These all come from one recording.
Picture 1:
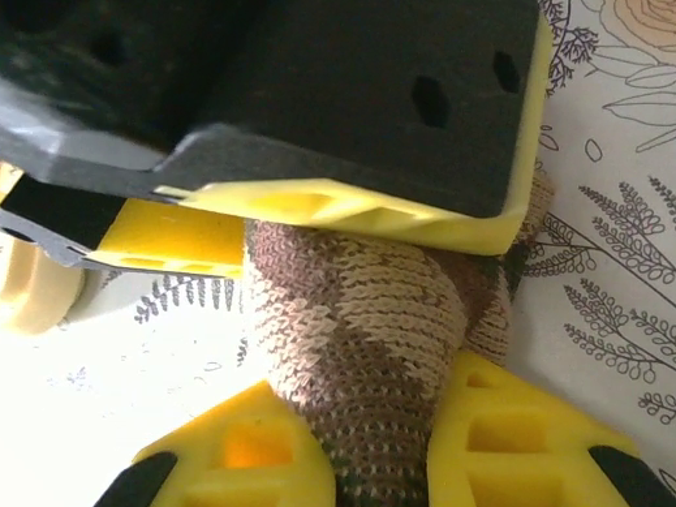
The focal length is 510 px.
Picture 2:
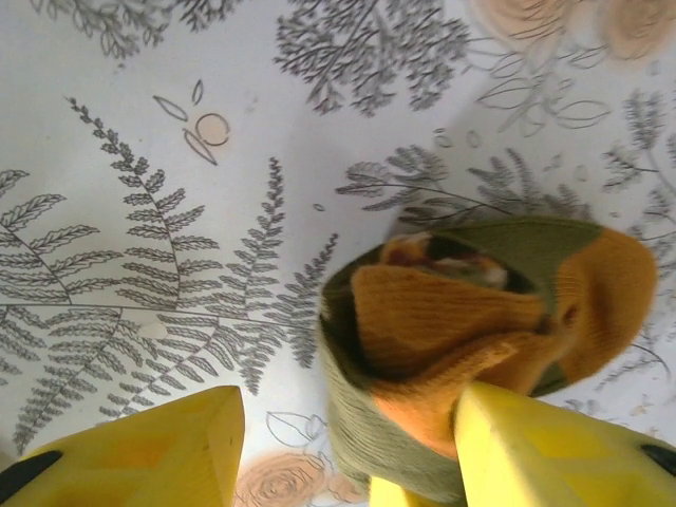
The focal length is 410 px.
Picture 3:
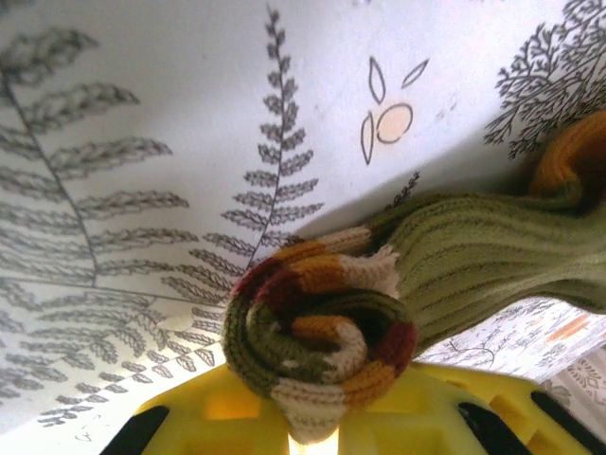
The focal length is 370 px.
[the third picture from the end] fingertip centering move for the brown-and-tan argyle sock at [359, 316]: left 4 mm / up 26 mm
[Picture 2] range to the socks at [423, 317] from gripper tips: 26 mm
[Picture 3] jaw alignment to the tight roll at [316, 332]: right 0 mm / up 24 mm
